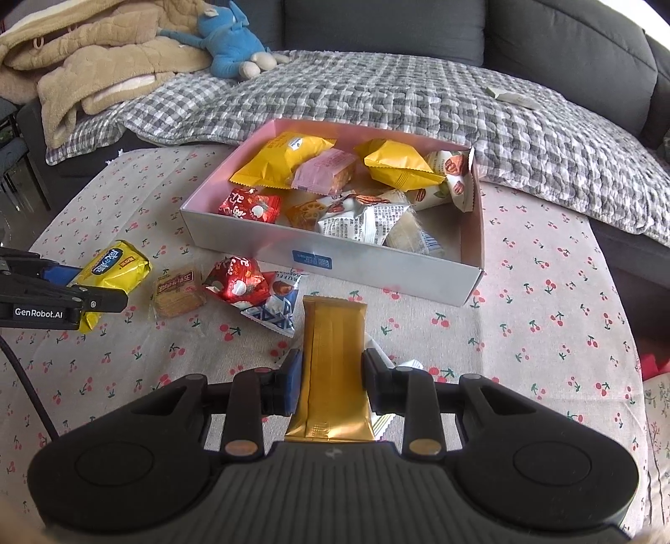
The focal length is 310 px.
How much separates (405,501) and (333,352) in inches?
3.54

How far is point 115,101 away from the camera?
50.1 cm

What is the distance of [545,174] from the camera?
0.308 metres

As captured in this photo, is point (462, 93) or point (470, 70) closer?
point (462, 93)

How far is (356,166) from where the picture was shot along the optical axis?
313mm

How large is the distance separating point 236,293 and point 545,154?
398 mm

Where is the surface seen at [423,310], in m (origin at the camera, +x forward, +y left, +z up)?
(0.231, -0.070, -0.020)

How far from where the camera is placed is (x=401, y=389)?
0.096 m

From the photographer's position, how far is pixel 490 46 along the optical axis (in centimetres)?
57.9

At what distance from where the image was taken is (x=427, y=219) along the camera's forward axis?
29.5 cm

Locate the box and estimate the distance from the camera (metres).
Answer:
[335,261], 0.233 metres

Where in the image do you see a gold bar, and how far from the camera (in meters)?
(333, 368), 0.125 meters

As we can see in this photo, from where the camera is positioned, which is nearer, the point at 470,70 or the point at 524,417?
the point at 524,417

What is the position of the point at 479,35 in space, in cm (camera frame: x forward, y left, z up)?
(56.6, -39.7, 67.1)

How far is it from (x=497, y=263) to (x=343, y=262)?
0.148 metres

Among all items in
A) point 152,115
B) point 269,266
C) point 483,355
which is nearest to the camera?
point 483,355

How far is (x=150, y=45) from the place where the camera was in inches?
21.05

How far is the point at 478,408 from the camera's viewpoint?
6.9 centimetres

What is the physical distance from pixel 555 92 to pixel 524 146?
0.515 metres
